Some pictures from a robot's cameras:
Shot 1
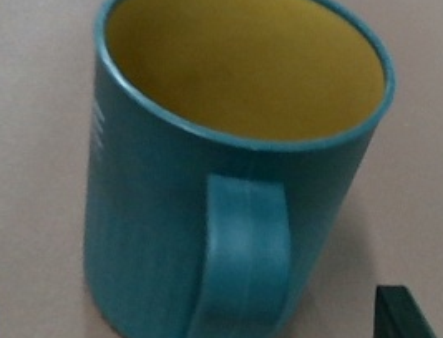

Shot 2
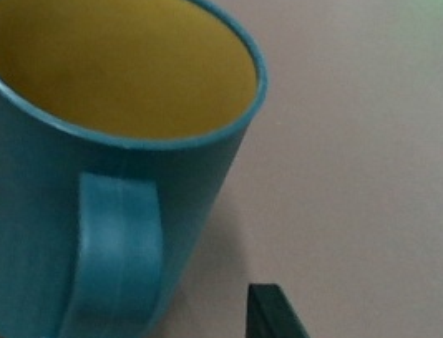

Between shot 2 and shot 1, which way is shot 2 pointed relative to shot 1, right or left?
right
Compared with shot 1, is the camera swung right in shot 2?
yes
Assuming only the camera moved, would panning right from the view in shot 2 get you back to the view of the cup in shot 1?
no
